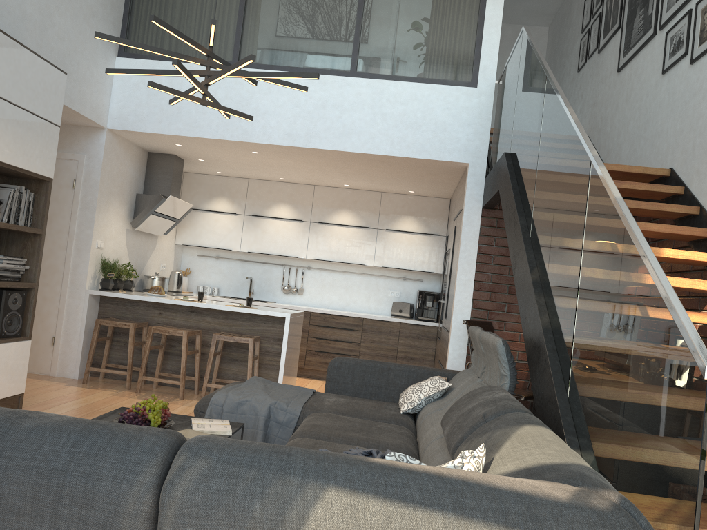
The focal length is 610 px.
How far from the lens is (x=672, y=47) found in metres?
4.64

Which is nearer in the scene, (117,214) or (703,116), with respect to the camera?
(703,116)

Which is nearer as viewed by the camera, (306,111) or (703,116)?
(703,116)

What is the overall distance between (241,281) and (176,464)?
6896 mm

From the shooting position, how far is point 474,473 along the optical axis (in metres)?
1.36

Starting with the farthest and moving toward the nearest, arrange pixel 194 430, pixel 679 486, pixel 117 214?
pixel 117 214
pixel 194 430
pixel 679 486

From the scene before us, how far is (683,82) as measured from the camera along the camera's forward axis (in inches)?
173

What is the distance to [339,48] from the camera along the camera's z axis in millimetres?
5770

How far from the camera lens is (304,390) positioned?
4048 mm

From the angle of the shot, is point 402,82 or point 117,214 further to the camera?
point 117,214

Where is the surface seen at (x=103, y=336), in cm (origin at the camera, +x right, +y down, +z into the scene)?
(-245, 70, 600)

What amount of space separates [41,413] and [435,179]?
18.0ft

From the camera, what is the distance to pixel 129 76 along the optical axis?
587cm

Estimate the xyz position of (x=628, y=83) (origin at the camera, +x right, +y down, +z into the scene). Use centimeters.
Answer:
(250, -166, 557)

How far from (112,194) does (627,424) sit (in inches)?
218

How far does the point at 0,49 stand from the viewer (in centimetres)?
379

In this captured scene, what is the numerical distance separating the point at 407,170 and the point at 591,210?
3969mm

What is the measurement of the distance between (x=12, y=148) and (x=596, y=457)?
3.89 metres

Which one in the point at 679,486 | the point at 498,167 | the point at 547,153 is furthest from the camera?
the point at 498,167

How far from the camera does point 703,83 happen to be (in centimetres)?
408

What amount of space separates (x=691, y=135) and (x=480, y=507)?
12.5 feet

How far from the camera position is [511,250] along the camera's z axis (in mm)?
3720

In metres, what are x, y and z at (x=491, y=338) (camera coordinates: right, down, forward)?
(0.71, 0.38, 3.16)
